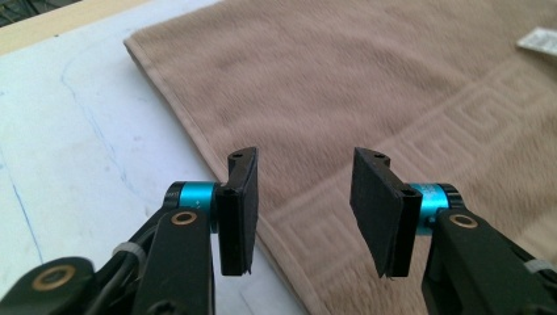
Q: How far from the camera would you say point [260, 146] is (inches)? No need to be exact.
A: 7 inches
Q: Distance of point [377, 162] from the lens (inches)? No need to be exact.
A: 4 inches
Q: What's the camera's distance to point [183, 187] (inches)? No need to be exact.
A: 3 inches
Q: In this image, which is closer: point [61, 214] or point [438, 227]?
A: point [438, 227]
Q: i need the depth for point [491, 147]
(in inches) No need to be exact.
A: 7 inches
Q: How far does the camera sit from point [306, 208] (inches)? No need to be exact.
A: 6 inches
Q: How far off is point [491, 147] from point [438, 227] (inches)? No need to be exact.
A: 6 inches
